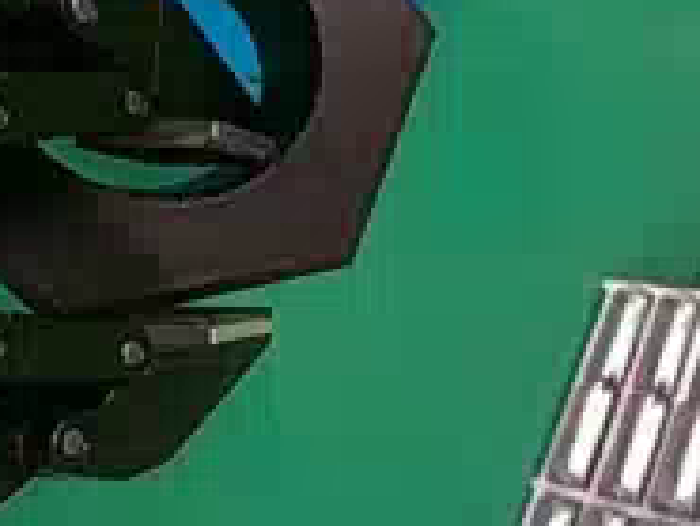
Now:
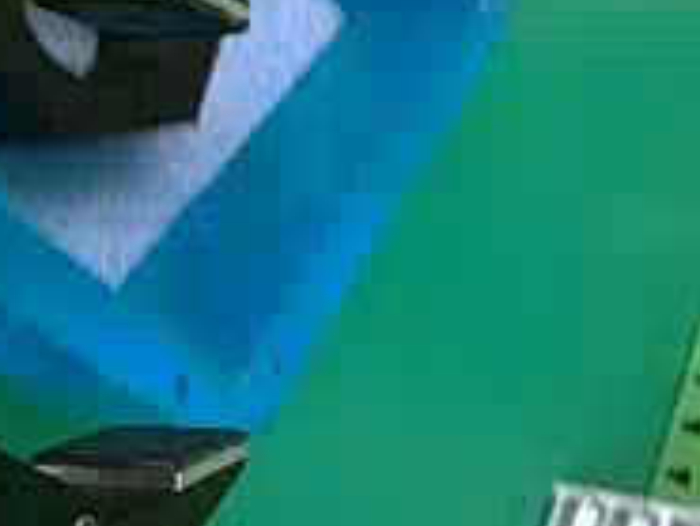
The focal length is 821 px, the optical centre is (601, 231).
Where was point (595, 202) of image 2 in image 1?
[638, 11]
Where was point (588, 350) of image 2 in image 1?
[633, 156]
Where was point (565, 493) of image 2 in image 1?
[614, 287]
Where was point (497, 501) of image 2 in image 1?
[551, 287]
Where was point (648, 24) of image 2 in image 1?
out of view
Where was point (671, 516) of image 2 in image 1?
out of view
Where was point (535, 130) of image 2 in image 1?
out of view
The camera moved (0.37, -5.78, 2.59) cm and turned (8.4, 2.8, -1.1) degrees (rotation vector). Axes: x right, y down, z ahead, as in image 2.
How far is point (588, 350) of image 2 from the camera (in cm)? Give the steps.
Match in image 1: (633, 156)
Lens distortion: small
Corrected for the turn = (633, 156) rotated by (-8.4, -2.8, 1.1) degrees = (593, 277)
Parallax in y = 277 - 350 = -73 px
Pixels from centre = 277 - 231 = 46 px
Depth = (focal length * move down - pixels from centre * move ahead) / parallax = (821 * (-5.78) - 46 * 2.59) / (-73) = (-4745.38 - 119.14) / (-73) = -4864.52 / (-73) = 66.6 cm
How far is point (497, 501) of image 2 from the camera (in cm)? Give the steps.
Match in image 1: (551, 287)
Lens distortion: small
Corrected for the turn = (551, 287) rotated by (-8.4, -2.8, 1.1) degrees = (507, 409)
Parallax in y = 409 - 501 = -92 px
Pixels from centre = 409 - 231 = 178 px
Depth = (focal length * move down - pixels from centre * move ahead) / parallax = (821 * (-5.78) - 178 * 2.59) / (-92) = (-4745.38 - 461.02) / (-92) = -5206.4 / (-92) = 56.6 cm
